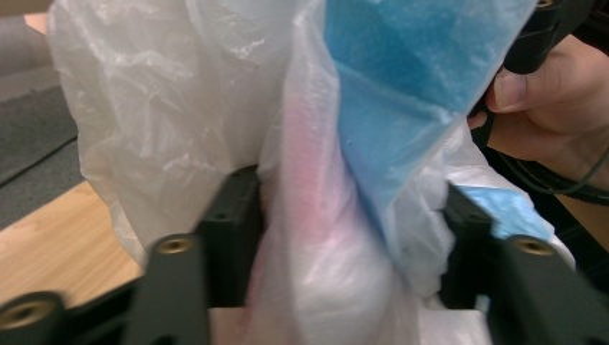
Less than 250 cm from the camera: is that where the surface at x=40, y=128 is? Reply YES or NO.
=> YES
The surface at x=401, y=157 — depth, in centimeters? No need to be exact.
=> 7 cm
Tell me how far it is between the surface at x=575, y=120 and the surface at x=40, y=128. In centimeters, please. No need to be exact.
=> 170 cm
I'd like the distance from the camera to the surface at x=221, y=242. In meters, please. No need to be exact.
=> 0.07 m
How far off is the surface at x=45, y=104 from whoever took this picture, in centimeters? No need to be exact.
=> 141 cm
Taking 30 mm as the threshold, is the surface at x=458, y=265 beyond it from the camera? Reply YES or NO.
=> YES
